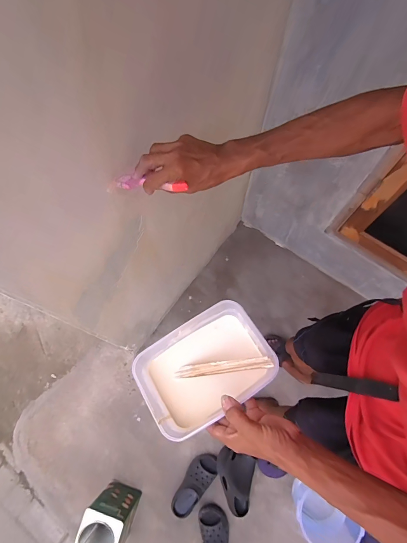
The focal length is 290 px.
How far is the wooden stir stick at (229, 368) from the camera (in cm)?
45.5
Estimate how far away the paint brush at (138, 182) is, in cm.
46.8
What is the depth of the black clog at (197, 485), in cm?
116.8
